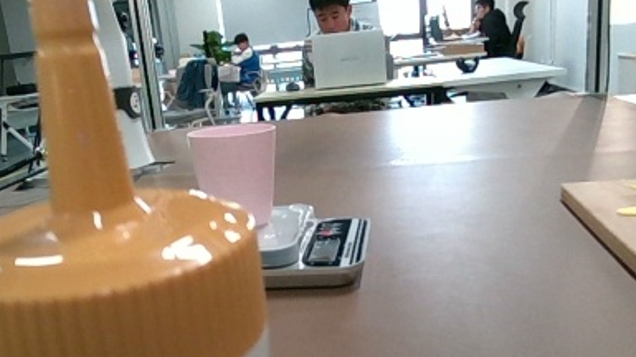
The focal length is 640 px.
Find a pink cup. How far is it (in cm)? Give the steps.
Pixel: (232, 156)
Opposite edges: (197, 175), (273, 175)
Size in pixels = 273 - 197 = 76 px
Actual size ≈ 6.4 cm
Distance = focal length · actual size / size in pixels = 640 · 6.4 / 76 = 53.9 cm
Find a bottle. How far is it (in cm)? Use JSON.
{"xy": [104, 308], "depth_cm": 8.4}
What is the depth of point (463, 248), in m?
0.569
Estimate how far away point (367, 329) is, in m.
0.428
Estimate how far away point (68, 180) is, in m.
0.095
